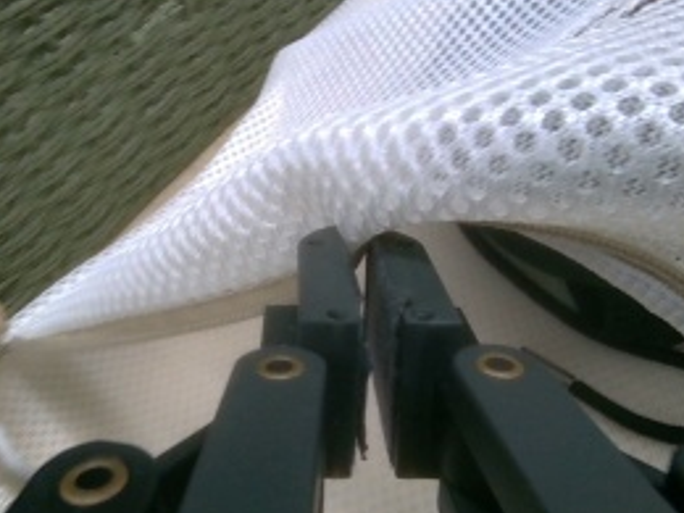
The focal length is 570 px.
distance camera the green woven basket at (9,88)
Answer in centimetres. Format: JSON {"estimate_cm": 19.2}
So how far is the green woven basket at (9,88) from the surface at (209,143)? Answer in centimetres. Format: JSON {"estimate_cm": 10.3}
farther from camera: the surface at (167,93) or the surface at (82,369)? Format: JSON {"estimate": "surface at (167,93)"}
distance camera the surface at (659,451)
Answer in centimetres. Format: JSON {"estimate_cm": 17.5}
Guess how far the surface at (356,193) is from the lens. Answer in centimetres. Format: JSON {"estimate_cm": 10.9}
